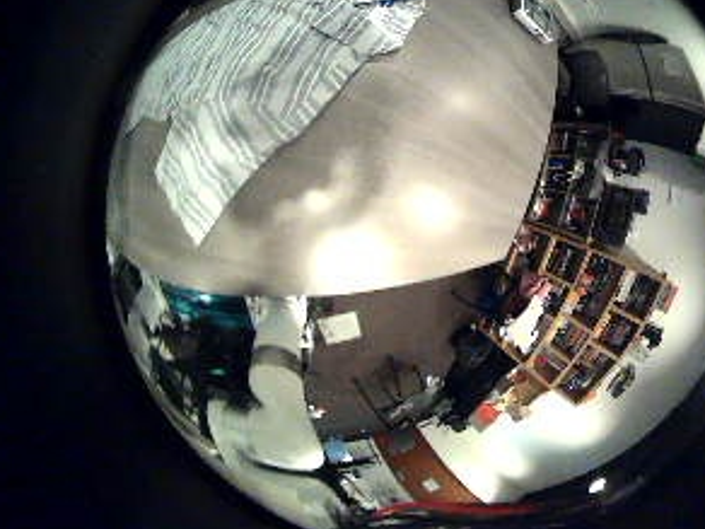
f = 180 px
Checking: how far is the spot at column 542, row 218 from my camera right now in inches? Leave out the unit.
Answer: 43.6
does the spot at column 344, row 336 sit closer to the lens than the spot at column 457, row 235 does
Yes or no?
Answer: no
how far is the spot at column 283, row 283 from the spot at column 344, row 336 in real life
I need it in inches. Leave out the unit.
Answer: 50.1
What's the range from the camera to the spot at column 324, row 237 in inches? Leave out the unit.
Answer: 11.3
